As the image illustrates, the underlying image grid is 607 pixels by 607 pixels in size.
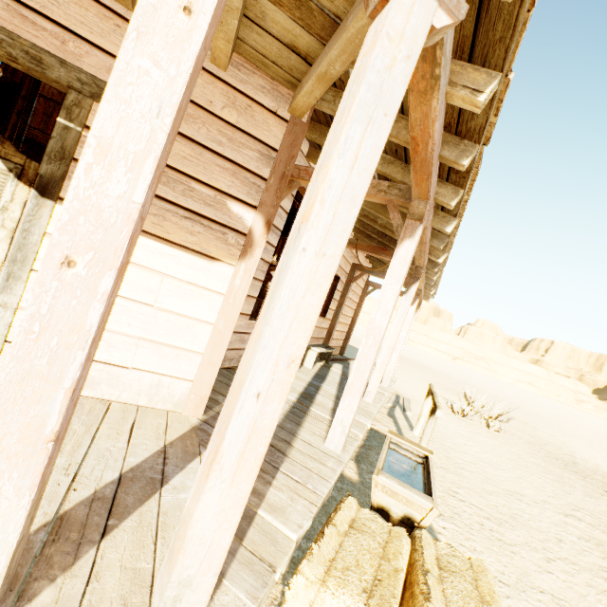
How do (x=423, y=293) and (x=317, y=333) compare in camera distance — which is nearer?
(x=317, y=333)

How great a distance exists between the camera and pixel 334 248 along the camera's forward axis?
1.14 m

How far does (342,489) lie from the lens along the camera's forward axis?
3.23 metres

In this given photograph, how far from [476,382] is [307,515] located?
39.1 meters

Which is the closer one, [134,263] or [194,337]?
[134,263]

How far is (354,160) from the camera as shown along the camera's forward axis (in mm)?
1115

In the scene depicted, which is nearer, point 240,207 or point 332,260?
point 332,260

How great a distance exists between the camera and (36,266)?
84.6 inches

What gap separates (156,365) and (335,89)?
2.91m

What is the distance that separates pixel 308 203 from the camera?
1.16 metres

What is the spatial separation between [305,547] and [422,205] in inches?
121

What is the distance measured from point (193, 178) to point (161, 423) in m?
1.97

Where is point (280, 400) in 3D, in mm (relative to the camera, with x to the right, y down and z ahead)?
(-88, 367, 1145)

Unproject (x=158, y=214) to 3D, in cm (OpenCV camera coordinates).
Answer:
(-114, -70, 238)

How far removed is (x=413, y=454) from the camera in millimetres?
3883

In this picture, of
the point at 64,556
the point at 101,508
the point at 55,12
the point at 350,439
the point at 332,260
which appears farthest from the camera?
the point at 350,439

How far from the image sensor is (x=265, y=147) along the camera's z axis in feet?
8.55

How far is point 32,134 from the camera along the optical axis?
8.73 meters

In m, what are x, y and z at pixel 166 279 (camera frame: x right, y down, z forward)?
(-1.11, -0.20, 2.47)

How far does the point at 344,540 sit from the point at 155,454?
1339 mm

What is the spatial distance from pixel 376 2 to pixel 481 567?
3259mm

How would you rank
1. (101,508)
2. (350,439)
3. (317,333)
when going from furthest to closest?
1. (317,333)
2. (350,439)
3. (101,508)

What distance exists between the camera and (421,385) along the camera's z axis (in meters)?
14.2
